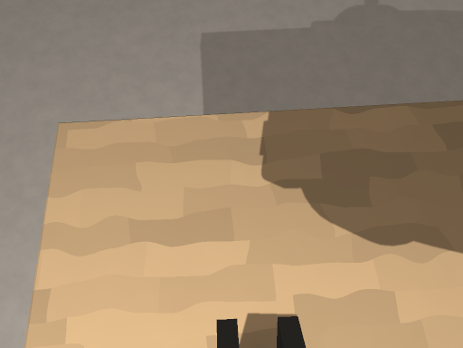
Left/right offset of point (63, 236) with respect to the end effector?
Left by 13.0 cm.
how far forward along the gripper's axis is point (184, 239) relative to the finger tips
17.6 cm.
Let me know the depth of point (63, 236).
32.4 cm.
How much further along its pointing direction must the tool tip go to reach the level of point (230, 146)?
24.2 cm.
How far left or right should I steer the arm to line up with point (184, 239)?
Left by 3.7 cm.
